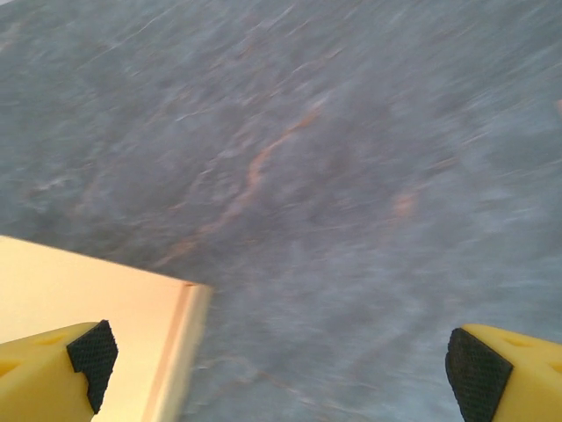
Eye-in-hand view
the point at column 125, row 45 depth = 31.8 cm
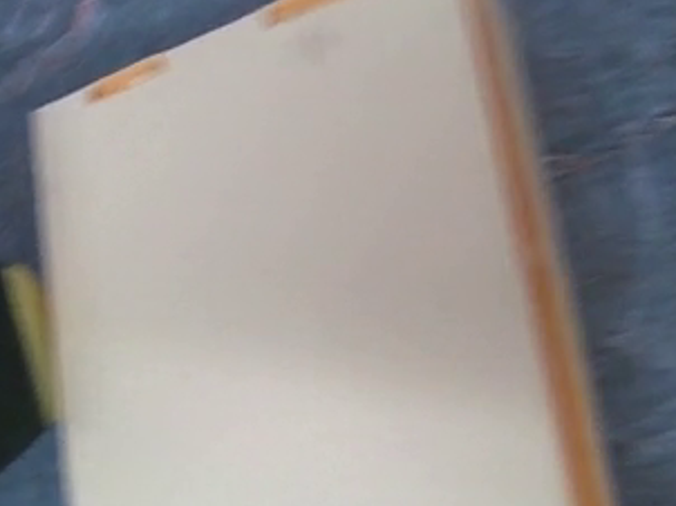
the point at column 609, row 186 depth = 18.1 cm
